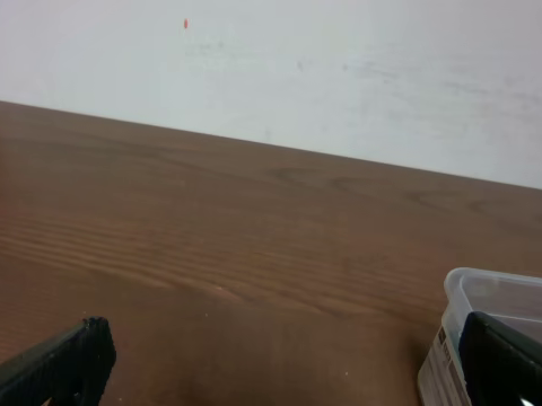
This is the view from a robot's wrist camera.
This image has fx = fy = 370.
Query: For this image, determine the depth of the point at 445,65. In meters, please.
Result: 0.519 meters
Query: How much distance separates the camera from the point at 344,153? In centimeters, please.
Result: 60.6 centimeters
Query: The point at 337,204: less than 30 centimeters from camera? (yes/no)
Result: No
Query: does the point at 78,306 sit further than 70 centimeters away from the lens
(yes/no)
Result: No
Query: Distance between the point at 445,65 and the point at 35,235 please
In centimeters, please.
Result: 55.6 centimeters
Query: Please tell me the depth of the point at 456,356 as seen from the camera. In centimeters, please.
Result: 20.5 centimeters
